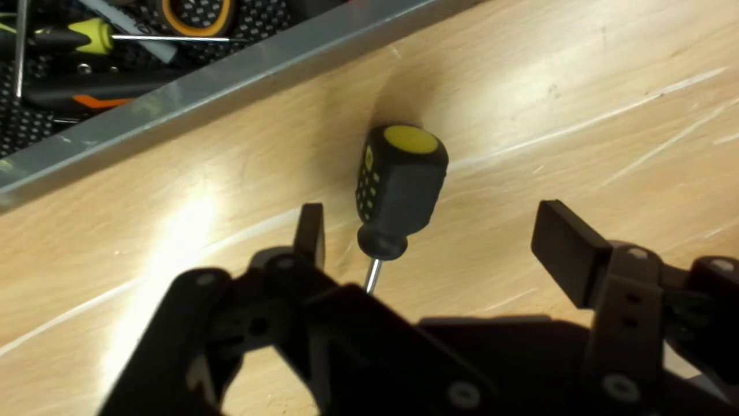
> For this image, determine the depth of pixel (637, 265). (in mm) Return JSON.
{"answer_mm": 110}
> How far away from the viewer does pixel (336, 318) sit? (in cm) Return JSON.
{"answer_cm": 8.8}
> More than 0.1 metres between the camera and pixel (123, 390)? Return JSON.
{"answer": false}
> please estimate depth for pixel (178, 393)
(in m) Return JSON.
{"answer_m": 0.074}
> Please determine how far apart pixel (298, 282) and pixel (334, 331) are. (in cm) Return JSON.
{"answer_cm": 2.3}
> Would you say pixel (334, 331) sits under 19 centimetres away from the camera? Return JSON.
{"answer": true}
